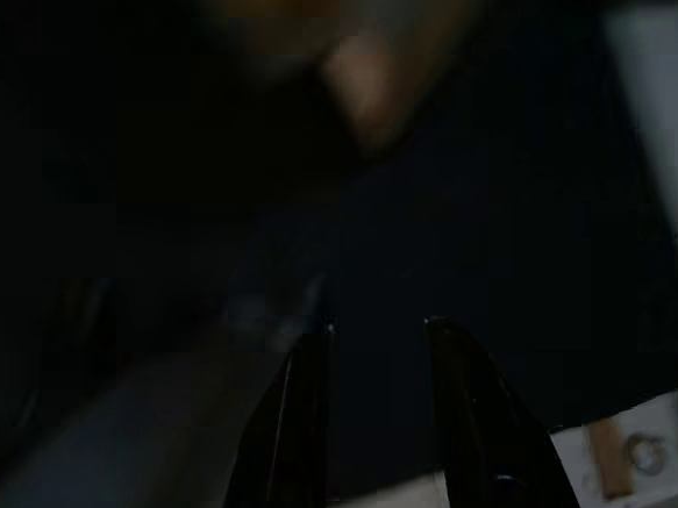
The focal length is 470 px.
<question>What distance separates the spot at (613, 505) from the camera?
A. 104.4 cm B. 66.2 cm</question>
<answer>B.</answer>
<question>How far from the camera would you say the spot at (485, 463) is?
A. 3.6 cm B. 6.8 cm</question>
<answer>B.</answer>
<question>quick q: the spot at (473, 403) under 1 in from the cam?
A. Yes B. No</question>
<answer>B.</answer>
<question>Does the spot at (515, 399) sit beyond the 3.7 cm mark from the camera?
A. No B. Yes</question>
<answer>B.</answer>
